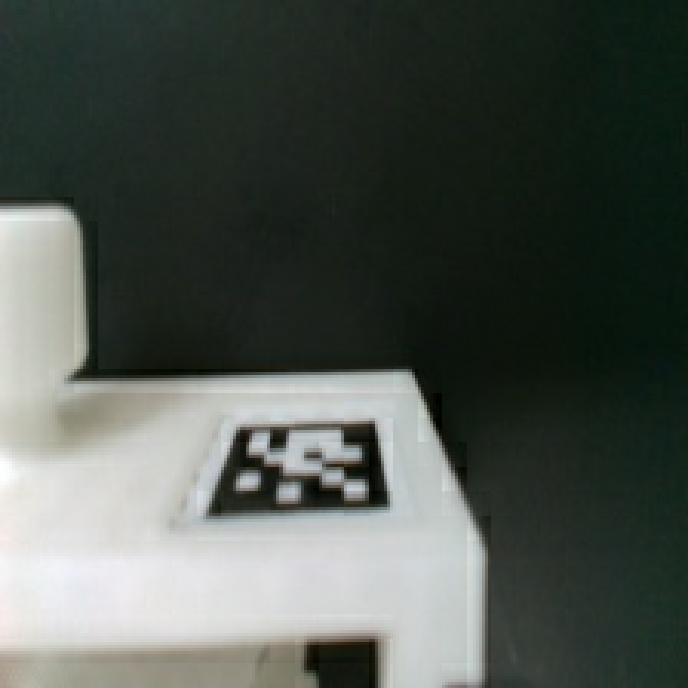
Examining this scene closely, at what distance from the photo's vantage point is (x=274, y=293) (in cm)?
9.1

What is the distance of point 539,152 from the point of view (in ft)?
0.29

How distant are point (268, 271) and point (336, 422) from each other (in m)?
0.02

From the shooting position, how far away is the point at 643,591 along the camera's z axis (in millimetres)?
100

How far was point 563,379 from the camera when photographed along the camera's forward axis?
0.309 ft

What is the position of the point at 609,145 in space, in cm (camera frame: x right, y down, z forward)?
(4.8, -2.0, 8.9)

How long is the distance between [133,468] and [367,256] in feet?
0.15

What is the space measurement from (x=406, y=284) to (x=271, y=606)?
0.05 metres

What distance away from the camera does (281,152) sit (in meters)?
0.09

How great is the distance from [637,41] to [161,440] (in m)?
0.09

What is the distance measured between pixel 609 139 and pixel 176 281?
81 mm

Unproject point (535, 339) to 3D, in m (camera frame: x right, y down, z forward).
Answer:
(0.036, 0.000, 0.093)

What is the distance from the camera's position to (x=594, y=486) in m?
0.10

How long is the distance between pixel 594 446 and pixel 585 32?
0.04 meters

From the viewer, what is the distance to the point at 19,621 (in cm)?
5.0

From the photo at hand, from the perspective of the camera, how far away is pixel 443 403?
94 millimetres

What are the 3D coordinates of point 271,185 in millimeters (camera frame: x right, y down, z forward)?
(-14, -16, 89)

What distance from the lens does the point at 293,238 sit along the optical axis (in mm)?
90
